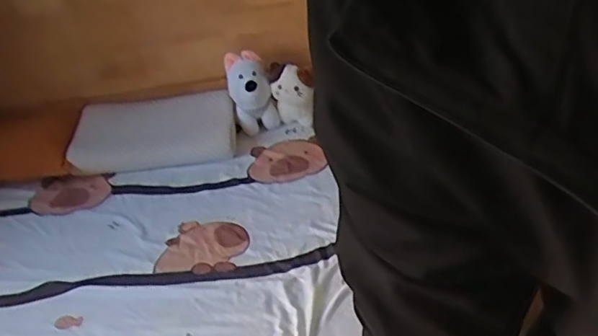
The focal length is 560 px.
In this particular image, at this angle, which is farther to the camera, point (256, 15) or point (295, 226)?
point (256, 15)

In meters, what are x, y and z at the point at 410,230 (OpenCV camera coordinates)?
(0.058, 0.032, 0.290)

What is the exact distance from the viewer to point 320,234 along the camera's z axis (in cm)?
121.6

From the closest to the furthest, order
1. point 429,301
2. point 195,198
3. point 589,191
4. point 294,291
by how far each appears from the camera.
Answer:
1. point 589,191
2. point 429,301
3. point 294,291
4. point 195,198

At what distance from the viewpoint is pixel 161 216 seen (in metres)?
1.337

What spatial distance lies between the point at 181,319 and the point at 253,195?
15.51 inches

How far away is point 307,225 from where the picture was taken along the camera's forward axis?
1243mm

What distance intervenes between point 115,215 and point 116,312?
11.56 inches

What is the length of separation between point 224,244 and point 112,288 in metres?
0.251

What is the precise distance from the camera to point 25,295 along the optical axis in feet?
3.800

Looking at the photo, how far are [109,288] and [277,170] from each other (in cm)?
52.4

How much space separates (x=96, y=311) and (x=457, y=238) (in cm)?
97.7

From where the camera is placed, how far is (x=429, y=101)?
175 mm

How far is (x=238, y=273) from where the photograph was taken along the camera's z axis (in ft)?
3.819

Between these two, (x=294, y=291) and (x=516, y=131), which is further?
(x=294, y=291)

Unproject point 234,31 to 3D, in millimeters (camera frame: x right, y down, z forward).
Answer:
(-177, -374, 1532)

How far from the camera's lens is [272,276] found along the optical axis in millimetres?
1130

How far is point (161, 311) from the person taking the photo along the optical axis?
3.568 ft

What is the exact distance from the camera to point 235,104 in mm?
1609

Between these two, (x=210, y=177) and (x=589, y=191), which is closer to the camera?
(x=589, y=191)

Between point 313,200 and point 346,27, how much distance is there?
43.09 inches

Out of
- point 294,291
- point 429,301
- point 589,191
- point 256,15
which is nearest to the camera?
point 589,191

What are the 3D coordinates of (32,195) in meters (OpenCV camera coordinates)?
(-0.705, 0.071, 1.477)
